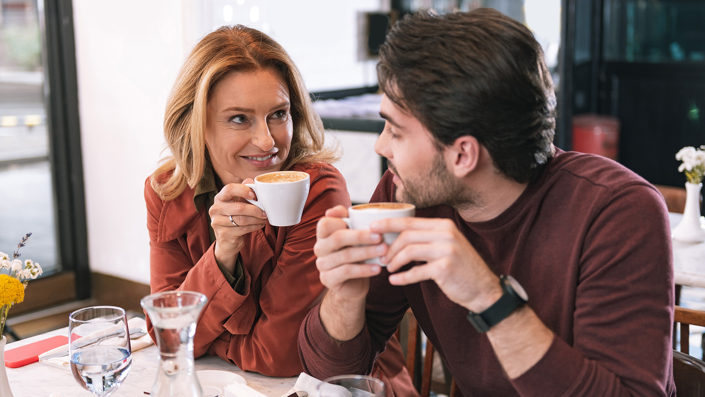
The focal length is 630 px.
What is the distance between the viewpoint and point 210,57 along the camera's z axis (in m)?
1.54

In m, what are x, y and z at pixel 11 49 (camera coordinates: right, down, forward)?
(-1.92, -0.84, 3.52)

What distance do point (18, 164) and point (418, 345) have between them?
295 centimetres

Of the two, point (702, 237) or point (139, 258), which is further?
point (139, 258)

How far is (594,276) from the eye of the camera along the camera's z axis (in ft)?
3.38

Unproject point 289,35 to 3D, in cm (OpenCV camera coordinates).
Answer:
(-41, -106, 407)

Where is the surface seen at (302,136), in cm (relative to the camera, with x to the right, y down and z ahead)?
(-14, -17, 170)

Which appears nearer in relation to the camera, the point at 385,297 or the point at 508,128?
the point at 508,128

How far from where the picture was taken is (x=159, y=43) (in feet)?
10.8

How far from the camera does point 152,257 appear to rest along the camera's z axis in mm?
1545

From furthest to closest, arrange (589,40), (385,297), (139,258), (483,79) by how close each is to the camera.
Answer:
(589,40), (139,258), (385,297), (483,79)

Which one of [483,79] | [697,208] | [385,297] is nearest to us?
[483,79]

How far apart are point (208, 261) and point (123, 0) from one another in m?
2.51

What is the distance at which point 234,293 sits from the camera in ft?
4.39

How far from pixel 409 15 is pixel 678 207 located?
1.86 meters

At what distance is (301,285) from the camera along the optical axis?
141cm

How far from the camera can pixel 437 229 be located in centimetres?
92

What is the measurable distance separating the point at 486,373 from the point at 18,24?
11.2 feet

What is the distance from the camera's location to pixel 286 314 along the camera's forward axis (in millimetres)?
1370

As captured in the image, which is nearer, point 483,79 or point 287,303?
point 483,79

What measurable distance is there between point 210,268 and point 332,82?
11.1 ft

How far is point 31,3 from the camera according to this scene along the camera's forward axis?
11.6ft

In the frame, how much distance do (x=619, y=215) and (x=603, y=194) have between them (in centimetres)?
5
